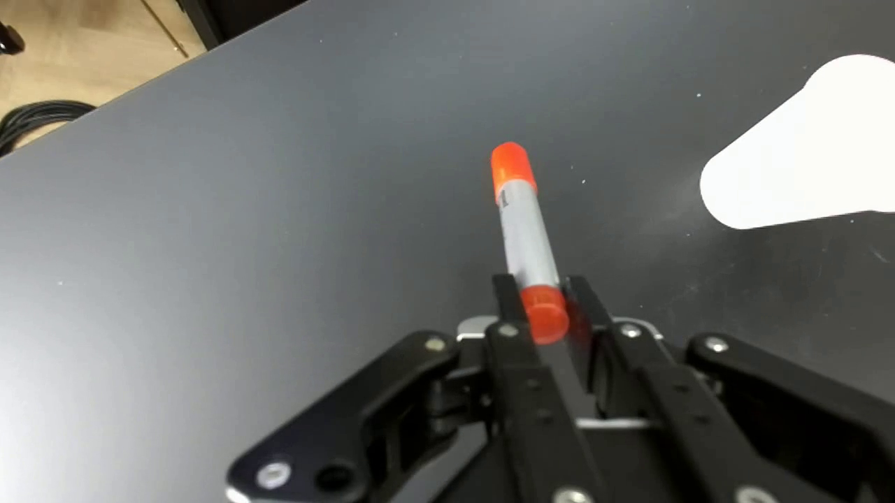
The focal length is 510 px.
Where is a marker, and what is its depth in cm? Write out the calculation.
Pixel: (526, 243)
Endpoints: (505, 248), (547, 238)
Span in the image = √((547 - 505)² + (248 - 238)²) = 43 px
Physical span ≈ 1.7 cm
Distance = focal length · physical span / span in the image = 510 · 1.7 / 43 = 20.2 cm
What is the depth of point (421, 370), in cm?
11.0
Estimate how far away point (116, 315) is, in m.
0.304
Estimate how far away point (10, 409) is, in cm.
28.8
